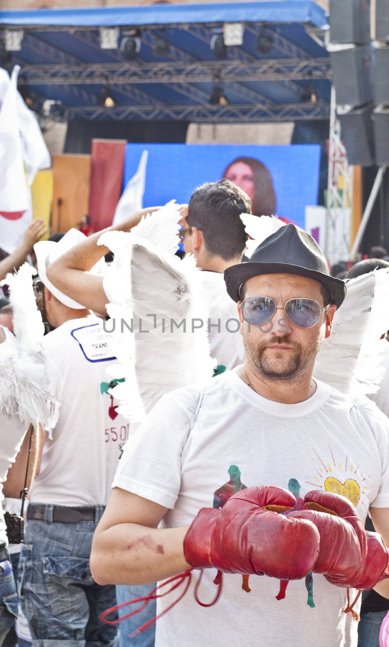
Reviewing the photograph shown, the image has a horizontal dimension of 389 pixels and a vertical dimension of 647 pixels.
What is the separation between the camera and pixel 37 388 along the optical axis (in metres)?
2.36

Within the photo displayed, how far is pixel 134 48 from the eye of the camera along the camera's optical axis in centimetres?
1139

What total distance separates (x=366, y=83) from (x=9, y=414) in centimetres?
761

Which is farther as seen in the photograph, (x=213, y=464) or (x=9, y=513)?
(x=9, y=513)

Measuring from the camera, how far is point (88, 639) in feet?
9.55

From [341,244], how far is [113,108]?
669cm

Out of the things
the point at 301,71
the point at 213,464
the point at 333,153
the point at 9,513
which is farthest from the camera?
the point at 301,71

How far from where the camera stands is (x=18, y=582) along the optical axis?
281cm

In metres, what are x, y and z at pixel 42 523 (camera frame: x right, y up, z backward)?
(-0.58, -0.77, -2.77)

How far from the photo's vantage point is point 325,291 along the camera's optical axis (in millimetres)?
1864

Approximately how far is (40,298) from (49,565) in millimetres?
1168

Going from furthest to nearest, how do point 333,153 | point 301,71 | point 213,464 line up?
point 301,71 > point 333,153 > point 213,464

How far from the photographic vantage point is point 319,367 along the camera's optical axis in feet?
7.59

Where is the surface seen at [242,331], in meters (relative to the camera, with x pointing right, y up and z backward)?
(0.12, -0.02, -1.86)

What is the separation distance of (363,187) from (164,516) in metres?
12.5

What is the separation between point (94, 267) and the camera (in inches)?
129

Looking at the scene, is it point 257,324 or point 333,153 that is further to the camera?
point 333,153

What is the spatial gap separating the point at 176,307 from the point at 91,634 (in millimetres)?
1587

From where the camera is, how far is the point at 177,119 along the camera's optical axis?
14.7m

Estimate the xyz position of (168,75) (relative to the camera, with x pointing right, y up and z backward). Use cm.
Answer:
(-47, 444, -1291)

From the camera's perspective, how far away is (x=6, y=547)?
2273 millimetres

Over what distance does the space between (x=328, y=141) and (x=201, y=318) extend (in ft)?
38.5

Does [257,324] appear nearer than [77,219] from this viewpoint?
Yes
